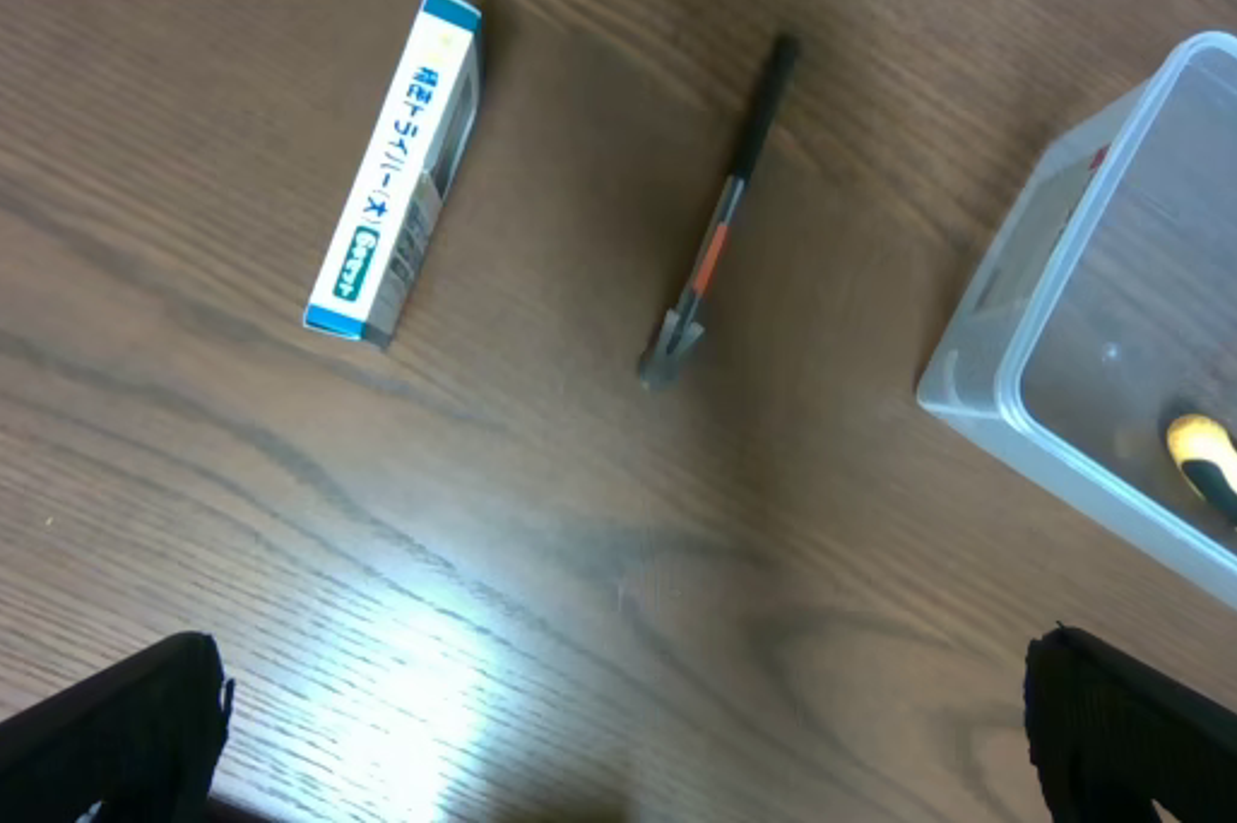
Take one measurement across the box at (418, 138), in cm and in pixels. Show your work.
Physical span ≈ 13.4 cm
Opposite edges: (344, 338), (468, 7)
Span in the image = √((468 - 344)² + (338 - 7)²) = 353 px
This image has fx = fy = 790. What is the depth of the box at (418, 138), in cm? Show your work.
Distance from the camera = focal length × physical span / span in the image = 790 × 13.4 / 353 = 30.0 cm
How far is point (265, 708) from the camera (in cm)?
34.5
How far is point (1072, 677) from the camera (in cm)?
8.6
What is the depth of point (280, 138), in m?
0.352
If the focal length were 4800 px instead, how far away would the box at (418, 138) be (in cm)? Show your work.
Distance from the camera = focal length × physical span / span in the image = 4800 × 13.4 / 353 = 182.2 cm
